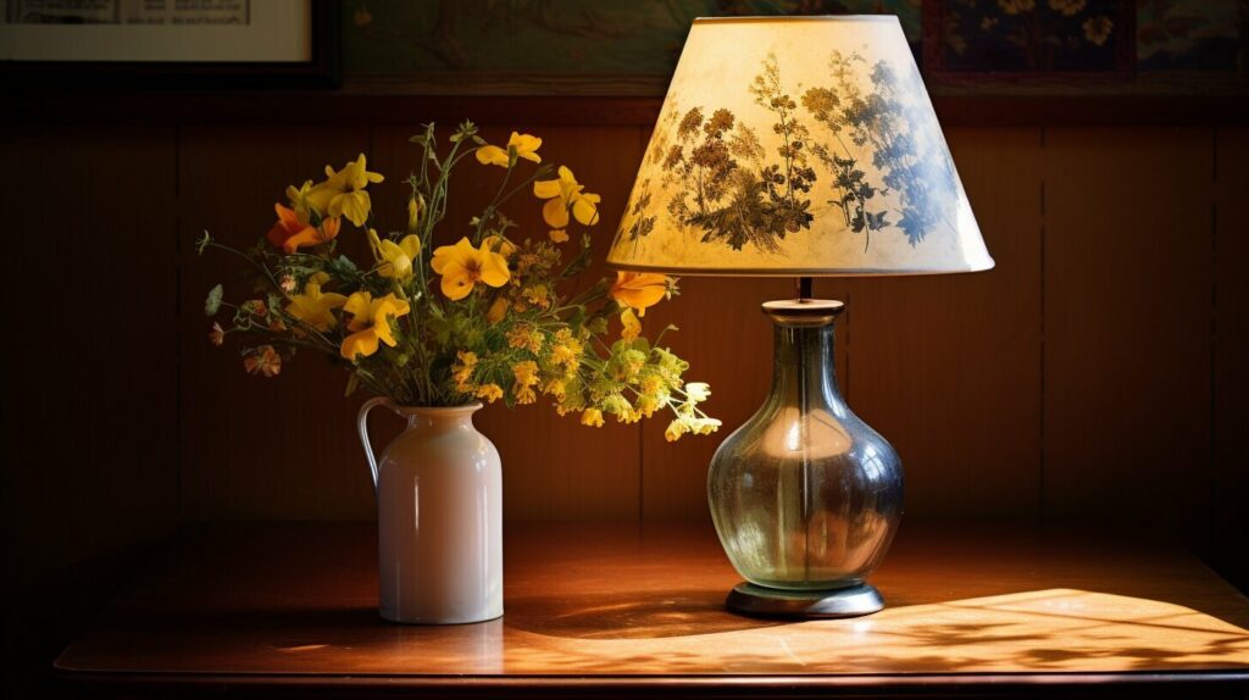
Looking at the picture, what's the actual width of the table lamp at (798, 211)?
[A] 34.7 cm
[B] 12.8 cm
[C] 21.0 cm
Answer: [A]
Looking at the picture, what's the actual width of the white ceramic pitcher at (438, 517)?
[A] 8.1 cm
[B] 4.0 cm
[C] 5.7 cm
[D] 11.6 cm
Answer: [D]
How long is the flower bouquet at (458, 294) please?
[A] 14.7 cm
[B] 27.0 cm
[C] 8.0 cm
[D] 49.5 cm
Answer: [D]
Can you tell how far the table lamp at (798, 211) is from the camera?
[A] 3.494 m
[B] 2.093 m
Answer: [B]
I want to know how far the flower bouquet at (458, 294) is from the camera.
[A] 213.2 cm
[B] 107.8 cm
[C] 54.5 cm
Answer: [A]
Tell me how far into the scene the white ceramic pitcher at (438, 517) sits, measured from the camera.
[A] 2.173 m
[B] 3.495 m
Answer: [A]
